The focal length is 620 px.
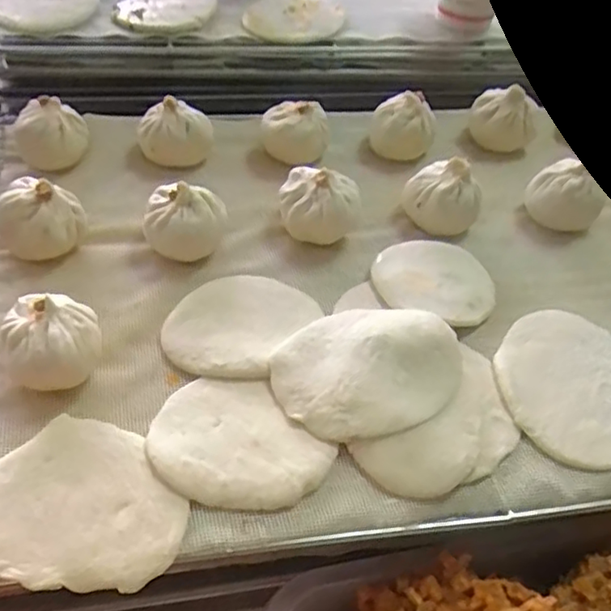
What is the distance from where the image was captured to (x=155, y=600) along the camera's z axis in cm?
34.8

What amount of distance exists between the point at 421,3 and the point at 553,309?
40.7cm

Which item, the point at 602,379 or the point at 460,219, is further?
the point at 460,219

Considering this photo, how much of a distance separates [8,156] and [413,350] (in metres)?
0.355

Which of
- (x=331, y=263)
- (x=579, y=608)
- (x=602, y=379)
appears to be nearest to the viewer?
(x=579, y=608)

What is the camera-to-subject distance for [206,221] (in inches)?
16.36

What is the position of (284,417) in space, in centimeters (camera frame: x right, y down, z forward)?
(-1.3, 6.3, 34.7)

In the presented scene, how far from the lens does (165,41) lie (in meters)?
0.560

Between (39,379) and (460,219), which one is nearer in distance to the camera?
(39,379)

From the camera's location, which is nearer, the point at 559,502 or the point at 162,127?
the point at 559,502

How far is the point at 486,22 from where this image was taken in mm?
649

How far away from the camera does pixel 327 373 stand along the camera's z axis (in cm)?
35.9

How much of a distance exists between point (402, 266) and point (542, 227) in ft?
0.479

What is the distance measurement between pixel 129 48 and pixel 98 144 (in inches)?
4.34

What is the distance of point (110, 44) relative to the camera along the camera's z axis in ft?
1.807

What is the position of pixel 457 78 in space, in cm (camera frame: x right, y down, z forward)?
(14.7, -22.3, 64.8)

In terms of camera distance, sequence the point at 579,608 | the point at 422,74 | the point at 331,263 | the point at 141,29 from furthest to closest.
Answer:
the point at 422,74 → the point at 141,29 → the point at 331,263 → the point at 579,608

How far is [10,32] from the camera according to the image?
51.5 cm

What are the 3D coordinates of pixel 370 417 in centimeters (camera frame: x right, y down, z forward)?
(3.4, 6.2, 34.4)

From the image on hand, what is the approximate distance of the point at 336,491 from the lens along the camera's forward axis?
32.5cm

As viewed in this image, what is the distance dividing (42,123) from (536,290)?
15.09 inches

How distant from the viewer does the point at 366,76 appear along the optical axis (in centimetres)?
62.9

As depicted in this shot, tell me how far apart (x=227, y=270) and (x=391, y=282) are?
113 mm
